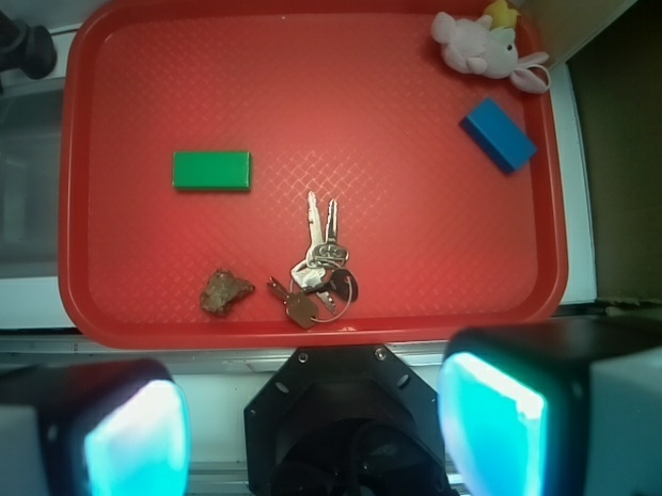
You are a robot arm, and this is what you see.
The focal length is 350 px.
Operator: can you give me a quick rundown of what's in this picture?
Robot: a red tray holds a green block, a blue block, a bunch of keys, a brown rocky lump and a pale pink plush toy with a bit of yellow next to it. black gripper parts with bright cyan glare show along the bottom edge.
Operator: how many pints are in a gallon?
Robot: 8 pints
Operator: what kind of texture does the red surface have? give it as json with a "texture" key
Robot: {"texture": "fine raised crosshatch pattern"}
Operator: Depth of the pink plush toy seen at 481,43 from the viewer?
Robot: 274 millimeters
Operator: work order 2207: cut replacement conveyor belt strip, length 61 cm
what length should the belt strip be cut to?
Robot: 61 cm
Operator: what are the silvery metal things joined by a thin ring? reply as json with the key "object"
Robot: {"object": "keys"}
